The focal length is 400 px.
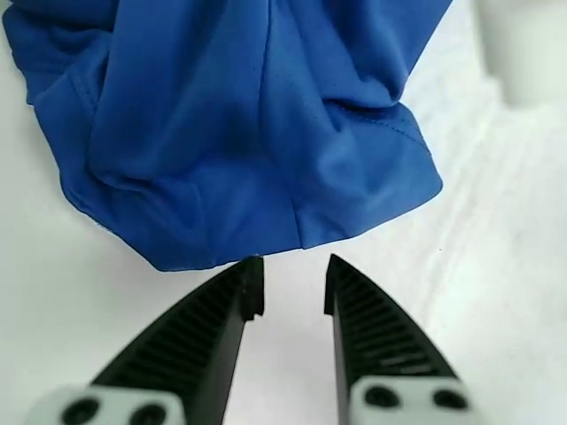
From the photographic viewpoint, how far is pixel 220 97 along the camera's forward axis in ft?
0.43

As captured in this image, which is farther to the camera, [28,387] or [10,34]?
[28,387]

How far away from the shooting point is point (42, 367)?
0.773ft

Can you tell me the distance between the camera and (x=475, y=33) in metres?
0.16

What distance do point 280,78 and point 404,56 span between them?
0.06m

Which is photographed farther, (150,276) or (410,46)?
(150,276)

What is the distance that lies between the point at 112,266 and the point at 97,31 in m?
0.12

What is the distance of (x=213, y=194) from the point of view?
17.7cm

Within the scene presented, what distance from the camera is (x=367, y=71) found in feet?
0.49

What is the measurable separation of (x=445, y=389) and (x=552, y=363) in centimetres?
17.8

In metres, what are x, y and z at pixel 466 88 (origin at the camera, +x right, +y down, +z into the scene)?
(0.078, -0.052, 0.171)

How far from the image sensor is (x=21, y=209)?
205 millimetres

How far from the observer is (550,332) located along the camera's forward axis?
0.20 m

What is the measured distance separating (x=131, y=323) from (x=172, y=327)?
140mm

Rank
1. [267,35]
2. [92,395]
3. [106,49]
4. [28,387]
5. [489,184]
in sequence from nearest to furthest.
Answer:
[92,395]
[267,35]
[106,49]
[489,184]
[28,387]

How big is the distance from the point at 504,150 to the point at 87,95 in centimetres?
17.3

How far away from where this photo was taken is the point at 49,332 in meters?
0.23

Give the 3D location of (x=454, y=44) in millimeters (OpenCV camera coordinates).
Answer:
(71, -69, 166)

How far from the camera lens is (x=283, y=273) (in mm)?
205

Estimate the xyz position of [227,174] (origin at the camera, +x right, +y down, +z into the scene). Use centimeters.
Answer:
(-2.4, -1.6, 17.2)

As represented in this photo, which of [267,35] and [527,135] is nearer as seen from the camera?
[267,35]

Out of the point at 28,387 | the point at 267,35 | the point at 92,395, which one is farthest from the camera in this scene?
the point at 28,387

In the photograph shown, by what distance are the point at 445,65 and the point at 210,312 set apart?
139 millimetres
